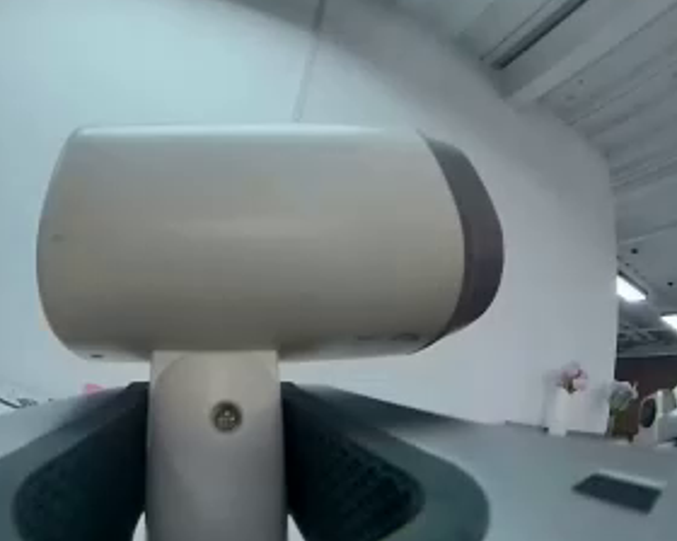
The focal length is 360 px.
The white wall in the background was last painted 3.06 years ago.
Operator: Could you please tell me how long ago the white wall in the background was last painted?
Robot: 3.06 years ago
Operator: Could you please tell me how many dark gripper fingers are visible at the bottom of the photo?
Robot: Two gripper fingers
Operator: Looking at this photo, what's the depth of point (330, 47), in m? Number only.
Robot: 1.230
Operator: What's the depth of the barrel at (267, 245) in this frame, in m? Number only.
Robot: 0.079
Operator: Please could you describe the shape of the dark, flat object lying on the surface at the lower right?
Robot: It looks like a flat rectangle.
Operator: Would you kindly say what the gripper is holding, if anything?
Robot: The gripper is holding a pale hair dryer by its handle.
